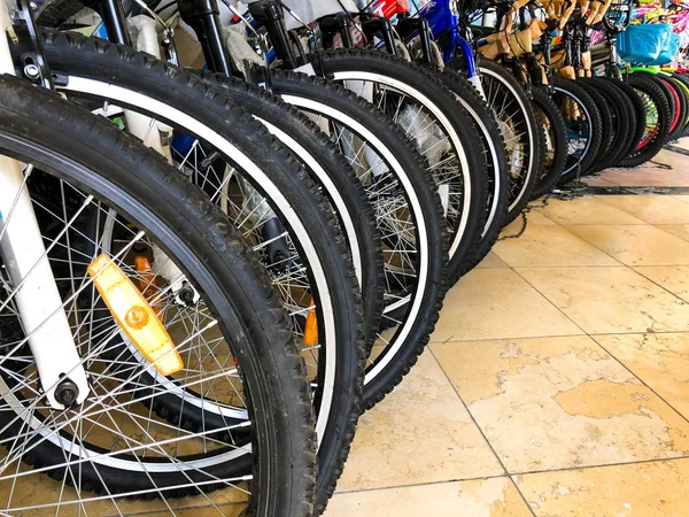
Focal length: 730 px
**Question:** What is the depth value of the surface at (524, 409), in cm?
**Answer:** 125.5cm

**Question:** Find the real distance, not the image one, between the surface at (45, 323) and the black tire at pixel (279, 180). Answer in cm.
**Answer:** 30.3cm

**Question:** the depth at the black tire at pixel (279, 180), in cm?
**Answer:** 85.6cm

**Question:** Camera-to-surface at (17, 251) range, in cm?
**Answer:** 77.8cm

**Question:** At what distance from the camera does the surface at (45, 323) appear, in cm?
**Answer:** 79.4cm

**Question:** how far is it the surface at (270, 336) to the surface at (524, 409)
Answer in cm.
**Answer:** 66.0cm

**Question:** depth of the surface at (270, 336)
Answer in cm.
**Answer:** 74.9cm

